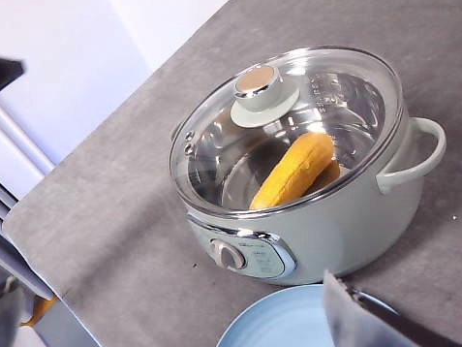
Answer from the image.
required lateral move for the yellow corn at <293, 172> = right
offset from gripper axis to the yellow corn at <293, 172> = right: 12.7 centimeters, down: 6.3 centimeters
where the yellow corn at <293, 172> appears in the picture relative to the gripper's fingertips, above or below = above
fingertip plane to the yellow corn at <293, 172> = 33.5 centimeters
